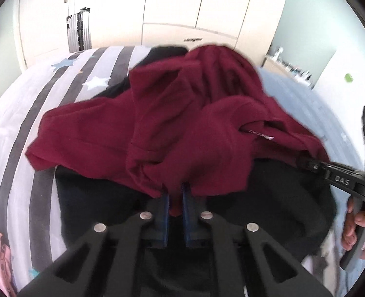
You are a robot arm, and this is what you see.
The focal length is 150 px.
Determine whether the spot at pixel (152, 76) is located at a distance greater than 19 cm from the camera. No
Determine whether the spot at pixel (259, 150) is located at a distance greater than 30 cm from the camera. No
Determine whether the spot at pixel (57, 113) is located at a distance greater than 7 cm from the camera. Yes
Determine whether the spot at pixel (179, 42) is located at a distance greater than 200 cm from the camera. No
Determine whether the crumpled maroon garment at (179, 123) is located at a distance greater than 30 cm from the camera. No
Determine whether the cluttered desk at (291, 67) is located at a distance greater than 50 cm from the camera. Yes
